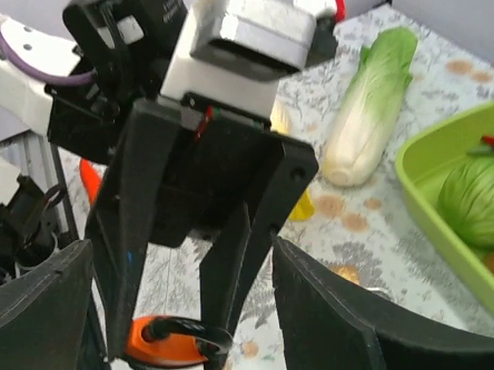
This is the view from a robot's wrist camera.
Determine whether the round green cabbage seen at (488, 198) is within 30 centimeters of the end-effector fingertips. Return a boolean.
False
